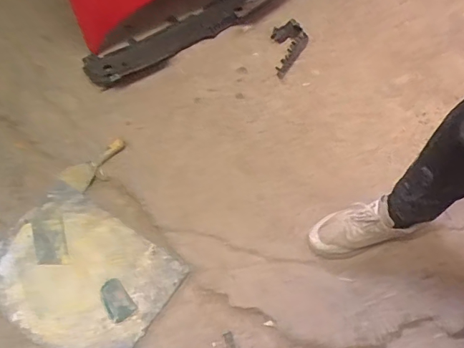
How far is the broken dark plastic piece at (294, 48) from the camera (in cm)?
138.1
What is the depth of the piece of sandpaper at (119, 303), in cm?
102.4
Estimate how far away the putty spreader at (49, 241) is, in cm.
109.2
